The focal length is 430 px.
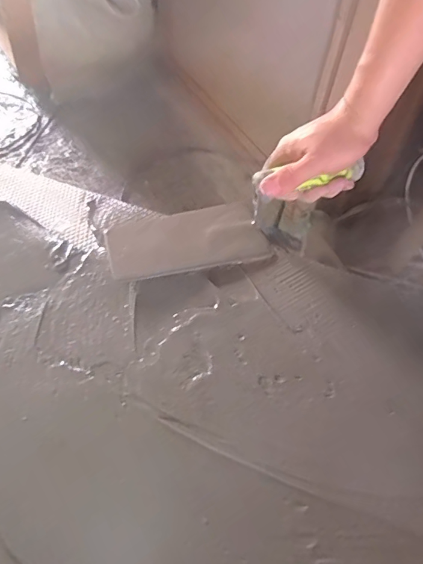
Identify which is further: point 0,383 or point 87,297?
point 87,297

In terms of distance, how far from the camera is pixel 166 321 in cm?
44.2

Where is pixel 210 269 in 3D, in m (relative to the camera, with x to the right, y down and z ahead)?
(-0.001, -0.013, 0.470)

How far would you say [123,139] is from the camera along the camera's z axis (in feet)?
3.729

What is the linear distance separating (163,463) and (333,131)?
347 millimetres

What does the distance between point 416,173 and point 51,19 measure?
879 millimetres

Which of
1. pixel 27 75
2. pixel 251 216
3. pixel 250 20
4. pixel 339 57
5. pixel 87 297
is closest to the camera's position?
pixel 87 297

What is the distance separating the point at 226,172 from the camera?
1.024 meters

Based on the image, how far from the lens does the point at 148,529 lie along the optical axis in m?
0.337

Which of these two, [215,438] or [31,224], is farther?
[31,224]

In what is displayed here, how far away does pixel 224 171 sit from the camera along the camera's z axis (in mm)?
1028

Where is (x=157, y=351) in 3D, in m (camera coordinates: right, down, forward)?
(-0.053, 0.069, 0.424)

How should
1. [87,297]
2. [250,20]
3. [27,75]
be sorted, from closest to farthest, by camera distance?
[87,297]
[250,20]
[27,75]

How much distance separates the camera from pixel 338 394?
390 millimetres

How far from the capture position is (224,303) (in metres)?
0.447

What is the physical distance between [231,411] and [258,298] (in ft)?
0.397

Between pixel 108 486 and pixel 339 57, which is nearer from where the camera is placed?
pixel 108 486

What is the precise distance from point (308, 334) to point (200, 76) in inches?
28.37

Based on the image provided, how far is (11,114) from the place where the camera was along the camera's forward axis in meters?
1.238

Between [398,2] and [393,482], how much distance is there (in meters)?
0.397

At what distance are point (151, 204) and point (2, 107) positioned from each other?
0.617 meters

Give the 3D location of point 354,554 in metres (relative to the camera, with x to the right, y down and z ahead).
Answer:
(0.108, 0.205, 0.320)

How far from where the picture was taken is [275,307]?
0.441 metres
